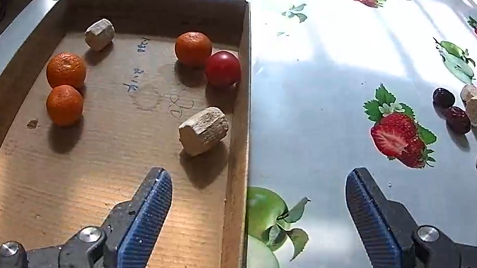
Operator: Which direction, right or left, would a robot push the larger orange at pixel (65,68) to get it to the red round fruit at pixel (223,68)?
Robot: Right
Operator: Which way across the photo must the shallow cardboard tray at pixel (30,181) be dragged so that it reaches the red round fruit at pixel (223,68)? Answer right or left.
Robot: Right
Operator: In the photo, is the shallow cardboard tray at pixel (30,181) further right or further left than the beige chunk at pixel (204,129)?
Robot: Left
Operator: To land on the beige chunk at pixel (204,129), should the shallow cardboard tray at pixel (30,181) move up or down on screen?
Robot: Up
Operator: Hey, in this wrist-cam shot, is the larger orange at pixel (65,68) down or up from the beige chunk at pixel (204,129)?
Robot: Up
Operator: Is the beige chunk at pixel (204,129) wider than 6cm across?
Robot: No
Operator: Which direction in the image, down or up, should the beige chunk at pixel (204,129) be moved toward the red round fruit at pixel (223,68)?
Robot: Up
